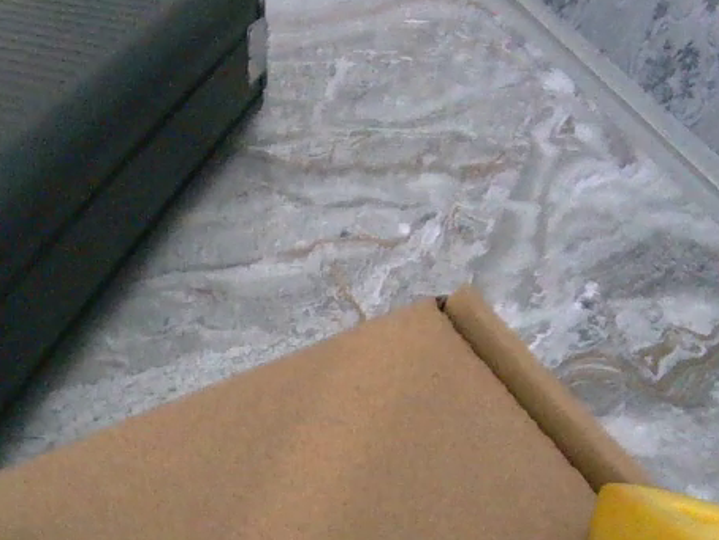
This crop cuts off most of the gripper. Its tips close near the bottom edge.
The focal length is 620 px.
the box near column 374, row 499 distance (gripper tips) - 1.6 centimetres
